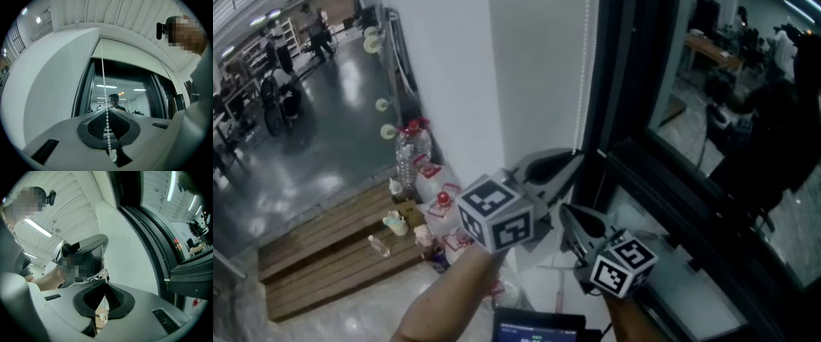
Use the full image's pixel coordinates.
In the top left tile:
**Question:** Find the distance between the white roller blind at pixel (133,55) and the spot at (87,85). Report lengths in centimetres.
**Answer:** 74.0 cm

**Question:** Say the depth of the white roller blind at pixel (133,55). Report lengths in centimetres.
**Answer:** 62.5 cm

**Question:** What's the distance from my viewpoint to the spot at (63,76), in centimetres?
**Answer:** 15.8 cm

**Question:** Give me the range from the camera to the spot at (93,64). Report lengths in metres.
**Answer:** 0.462 m

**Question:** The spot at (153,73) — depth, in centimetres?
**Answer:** 58.2 cm

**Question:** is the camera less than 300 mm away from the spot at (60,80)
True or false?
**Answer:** True

